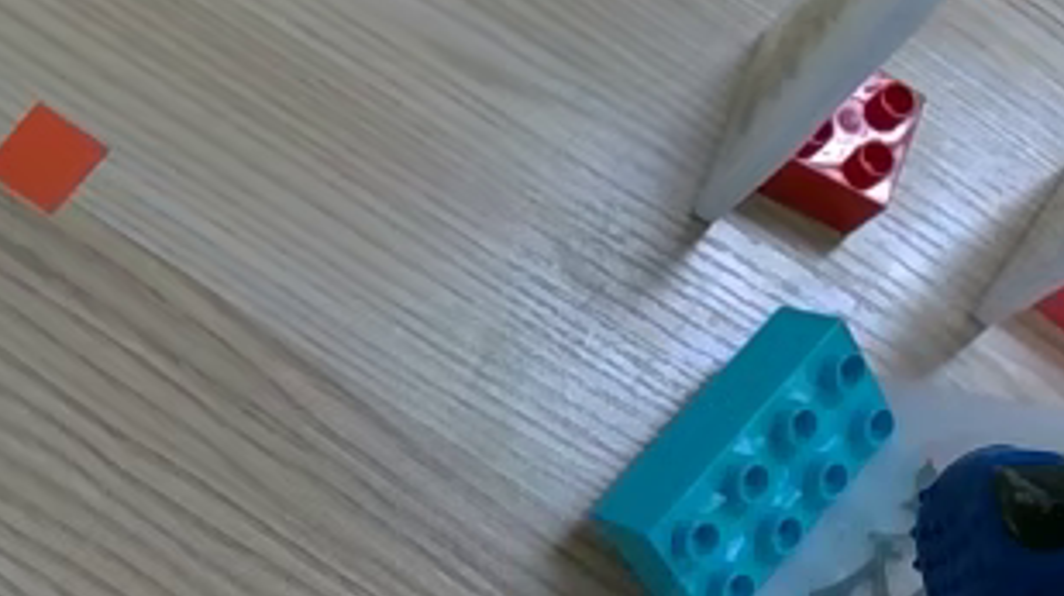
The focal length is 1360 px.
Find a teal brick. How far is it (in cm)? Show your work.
Pixel: (731, 484)
Edge pixels: (688, 403), (813, 521)
Apparent span = √((813 - 688)² + (521 - 403)²) = 172 px
Actual span ≈ 3.6 cm
Distance from the camera = focal length · actual span / apparent span = 1360 · 3.6 / 172 = 28.5 cm
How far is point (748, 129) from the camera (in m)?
0.302
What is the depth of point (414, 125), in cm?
31.7
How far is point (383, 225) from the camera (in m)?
0.312
